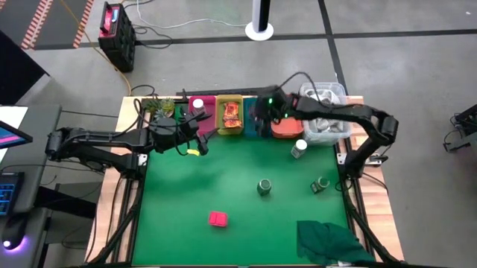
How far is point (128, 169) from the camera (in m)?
0.888
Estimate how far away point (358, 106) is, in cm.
69.4
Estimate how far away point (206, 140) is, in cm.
79.0
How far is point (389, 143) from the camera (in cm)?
68.3
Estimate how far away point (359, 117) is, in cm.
67.6
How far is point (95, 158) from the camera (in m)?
0.801
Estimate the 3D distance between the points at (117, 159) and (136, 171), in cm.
8.4
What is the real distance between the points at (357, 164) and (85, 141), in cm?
91.7
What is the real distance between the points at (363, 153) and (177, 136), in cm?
64.0
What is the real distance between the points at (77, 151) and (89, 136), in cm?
10.4
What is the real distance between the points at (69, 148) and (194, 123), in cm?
36.9
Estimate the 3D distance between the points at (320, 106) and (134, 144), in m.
0.586
